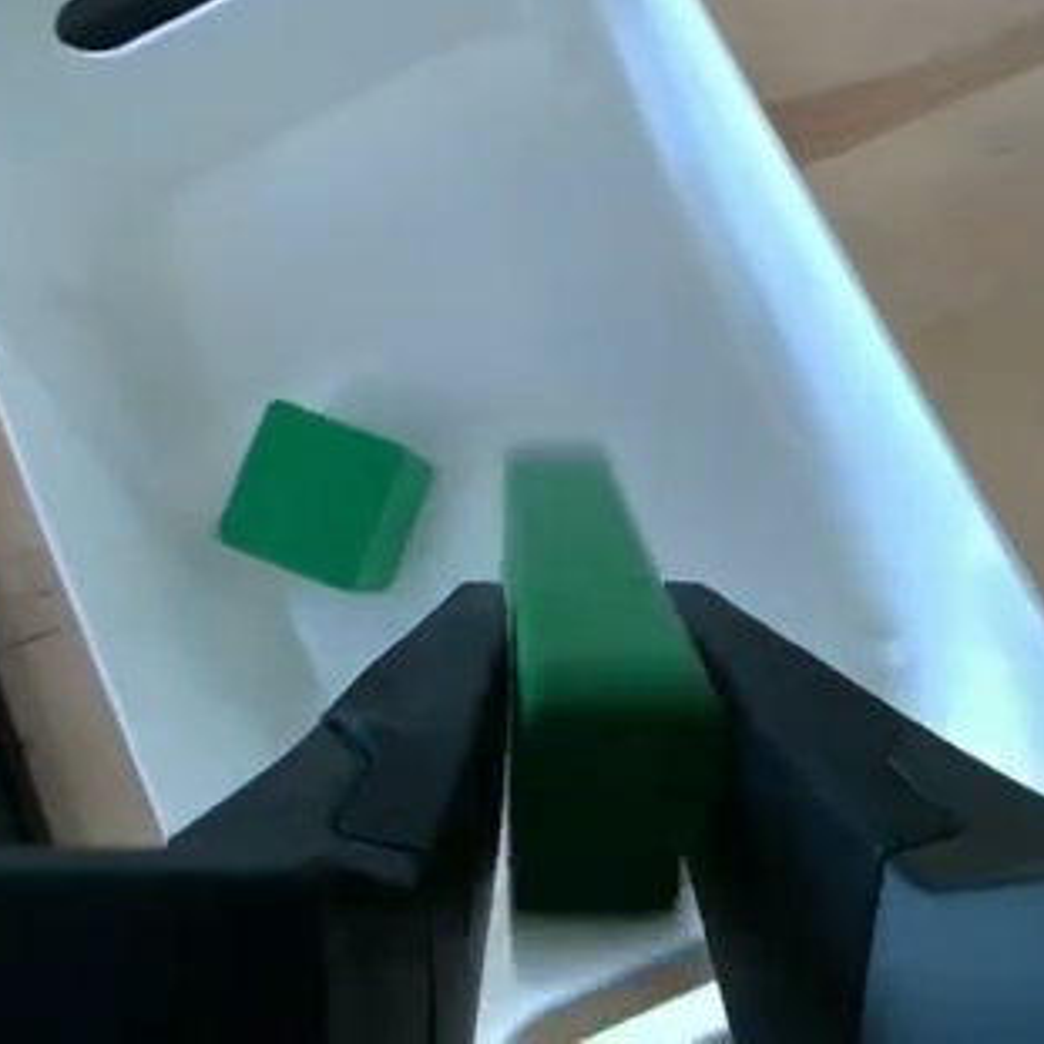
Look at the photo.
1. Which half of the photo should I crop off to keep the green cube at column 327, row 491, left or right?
right
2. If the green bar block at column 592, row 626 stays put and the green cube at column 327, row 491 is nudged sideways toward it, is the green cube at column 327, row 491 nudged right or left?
right
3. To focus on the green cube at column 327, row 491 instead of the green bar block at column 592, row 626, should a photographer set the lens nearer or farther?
farther
